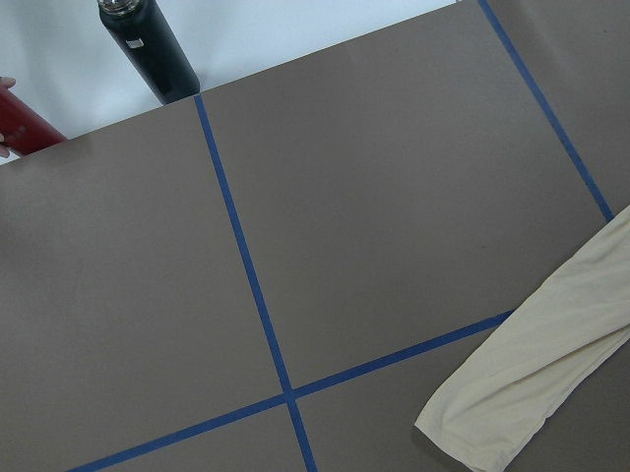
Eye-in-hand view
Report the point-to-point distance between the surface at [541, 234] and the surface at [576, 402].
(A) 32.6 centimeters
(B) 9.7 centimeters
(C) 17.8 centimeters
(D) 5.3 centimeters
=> (C) 17.8 centimeters
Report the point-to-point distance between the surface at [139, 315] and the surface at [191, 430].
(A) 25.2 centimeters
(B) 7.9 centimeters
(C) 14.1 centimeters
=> (C) 14.1 centimeters
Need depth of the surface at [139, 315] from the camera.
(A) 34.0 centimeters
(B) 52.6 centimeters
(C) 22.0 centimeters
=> (B) 52.6 centimeters
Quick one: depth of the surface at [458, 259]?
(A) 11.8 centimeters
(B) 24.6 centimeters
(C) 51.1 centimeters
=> (C) 51.1 centimeters
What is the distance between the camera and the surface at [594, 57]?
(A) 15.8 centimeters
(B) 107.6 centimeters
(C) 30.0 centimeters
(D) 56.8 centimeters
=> (D) 56.8 centimeters
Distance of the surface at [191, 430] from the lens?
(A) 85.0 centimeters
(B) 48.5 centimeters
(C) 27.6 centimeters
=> (B) 48.5 centimeters
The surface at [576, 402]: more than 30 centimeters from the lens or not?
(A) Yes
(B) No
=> (A) Yes
